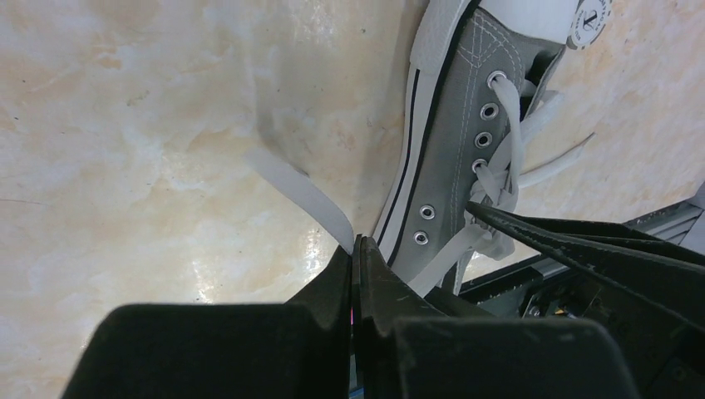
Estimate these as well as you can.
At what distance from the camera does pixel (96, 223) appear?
17 centimetres
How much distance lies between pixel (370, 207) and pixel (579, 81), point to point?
19 centimetres
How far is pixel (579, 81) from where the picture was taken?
28 centimetres
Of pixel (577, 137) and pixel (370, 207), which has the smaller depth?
pixel (370, 207)
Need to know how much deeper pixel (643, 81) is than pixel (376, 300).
23 centimetres
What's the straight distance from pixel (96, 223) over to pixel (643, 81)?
42 centimetres
